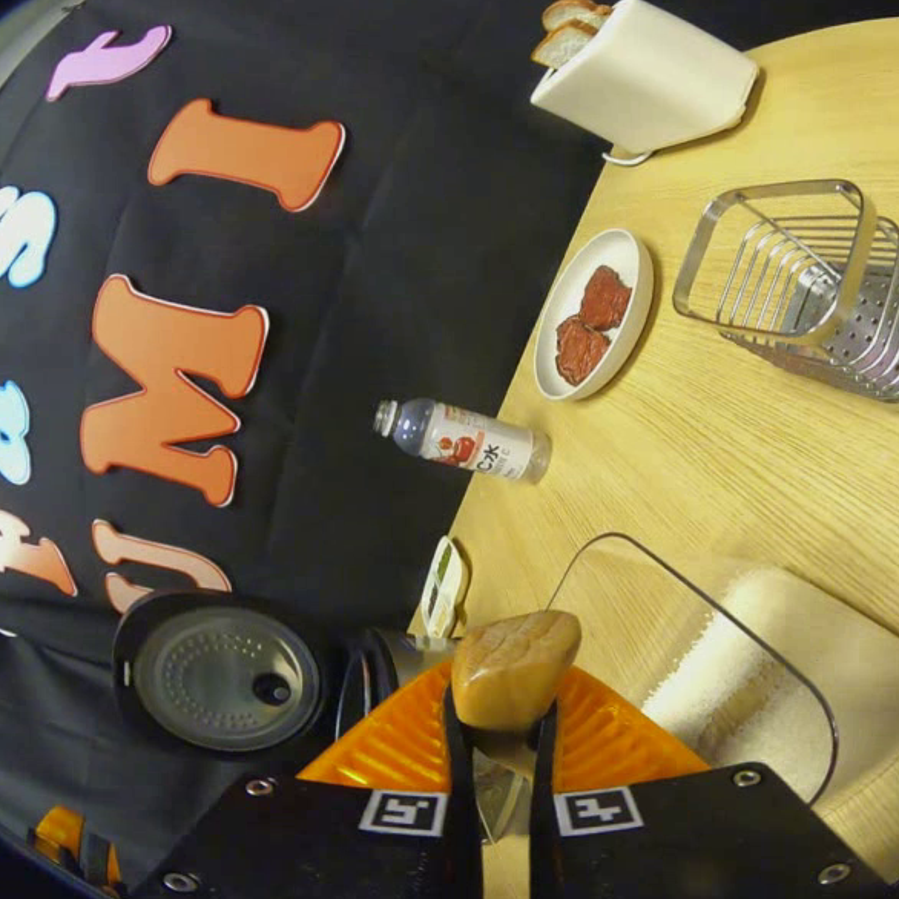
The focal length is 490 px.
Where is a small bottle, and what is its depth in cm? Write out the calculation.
Position in the image: (459, 437)
Opposite edges: (374, 414), (548, 464)
Span in the image = √((548 - 374)² + (464 - 414)²) = 181 px
True span ≈ 18.4 cm
Depth = focal length × true span / span in the image = 490 × 18.4 / 181 = 49.8 cm
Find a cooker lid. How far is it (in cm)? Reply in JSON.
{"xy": [224, 675], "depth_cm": 36.8}
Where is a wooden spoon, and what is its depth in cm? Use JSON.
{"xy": [514, 668], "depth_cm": 9.2}
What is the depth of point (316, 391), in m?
0.68
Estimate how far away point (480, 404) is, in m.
0.74
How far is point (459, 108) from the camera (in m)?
0.54
